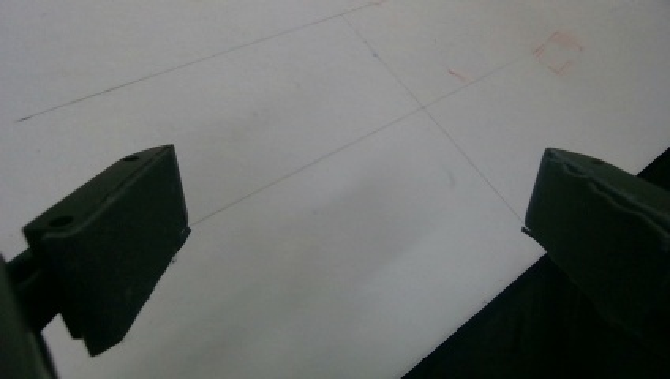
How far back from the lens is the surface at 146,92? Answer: From where the picture was taken, the surface at 146,92 is about 18.8 cm away.
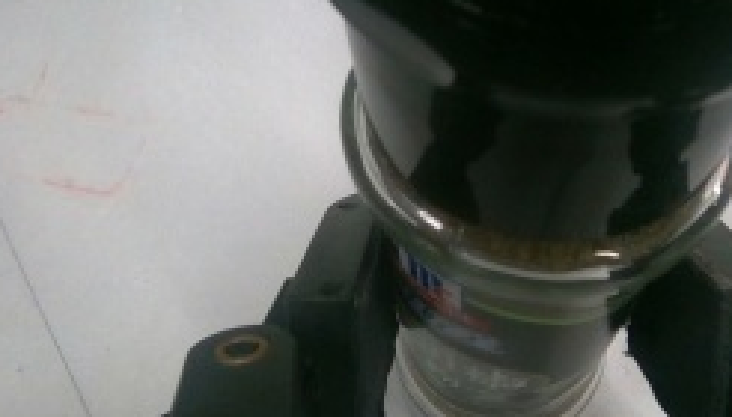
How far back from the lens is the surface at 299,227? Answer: From where the picture was taken, the surface at 299,227 is about 15.3 cm away.
